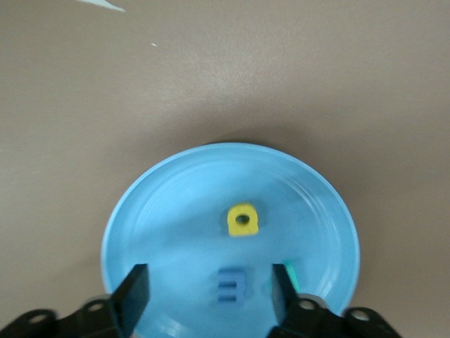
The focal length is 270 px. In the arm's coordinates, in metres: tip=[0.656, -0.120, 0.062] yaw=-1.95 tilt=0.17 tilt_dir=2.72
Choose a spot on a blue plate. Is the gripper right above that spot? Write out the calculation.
Blue plate: pixel (167, 222)
Where the gripper would land: (214, 231)
Gap right in the picture ≈ -0.038 m
Gap up in the picture ≈ 0.009 m
Picture right, in the arm's axes = (cos(yaw), sin(yaw)) = (cos(-1.95), sin(-1.95)) = (-0.370, -0.929)
Picture up, in the arm's axes = (-sin(yaw), cos(yaw)) = (0.929, -0.370)
Move = gap right × picture right + gap up × picture up = -0.038 × (-0.370, -0.929) + 0.009 × (0.929, -0.370) = (0.022, 0.032) m
Target = tip + move = (0.656, -0.120) + (0.022, 0.032) = (0.678, -0.088) m
Length of the move = √(0.022² + 0.032²) = 0.039 m
Lined up (within 0.02 m)? 0.039 ≥ 0.02, so no
